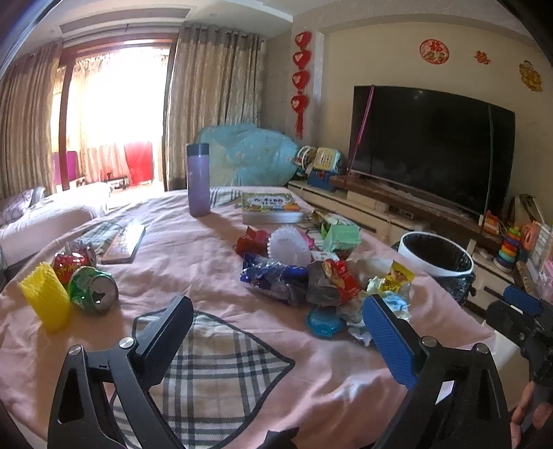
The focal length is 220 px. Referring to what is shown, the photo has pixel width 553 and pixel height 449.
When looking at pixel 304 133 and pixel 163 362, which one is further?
pixel 304 133

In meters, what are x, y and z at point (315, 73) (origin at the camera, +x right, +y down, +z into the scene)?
(0.368, -1.470, 1.707)

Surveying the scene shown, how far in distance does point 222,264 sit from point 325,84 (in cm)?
206.2

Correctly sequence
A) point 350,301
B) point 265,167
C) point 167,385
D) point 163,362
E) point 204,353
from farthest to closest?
point 265,167 > point 350,301 > point 204,353 > point 167,385 > point 163,362

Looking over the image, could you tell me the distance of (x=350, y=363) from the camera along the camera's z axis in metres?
0.19

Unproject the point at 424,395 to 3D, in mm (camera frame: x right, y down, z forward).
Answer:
(43, 48, 36)

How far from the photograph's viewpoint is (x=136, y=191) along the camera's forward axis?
8.934 feet

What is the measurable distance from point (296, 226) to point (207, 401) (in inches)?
17.97

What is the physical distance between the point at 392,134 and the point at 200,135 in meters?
1.91

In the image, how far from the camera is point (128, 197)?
2.46 metres

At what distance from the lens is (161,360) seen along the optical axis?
0.209ft

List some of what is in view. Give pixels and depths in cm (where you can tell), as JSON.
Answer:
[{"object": "yellow foam sleeve", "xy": [46, 297]}, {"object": "crushed green can", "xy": [95, 290], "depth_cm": 20.8}, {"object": "purple flask", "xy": [199, 179], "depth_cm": 55.9}]

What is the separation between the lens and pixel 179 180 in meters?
2.30

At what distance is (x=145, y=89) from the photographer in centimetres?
235.7

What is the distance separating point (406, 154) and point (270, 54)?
220.2cm

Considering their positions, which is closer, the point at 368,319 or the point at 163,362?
the point at 163,362

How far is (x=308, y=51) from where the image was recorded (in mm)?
1639

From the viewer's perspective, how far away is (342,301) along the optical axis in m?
0.24
